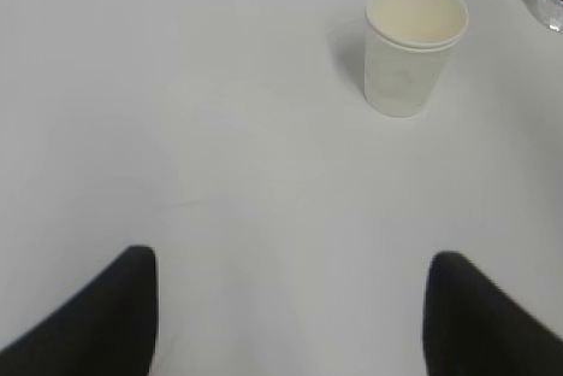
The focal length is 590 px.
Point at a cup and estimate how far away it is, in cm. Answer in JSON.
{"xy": [415, 17], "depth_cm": 44.0}
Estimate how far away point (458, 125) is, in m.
0.456
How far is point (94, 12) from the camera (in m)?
0.538
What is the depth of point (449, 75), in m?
0.491
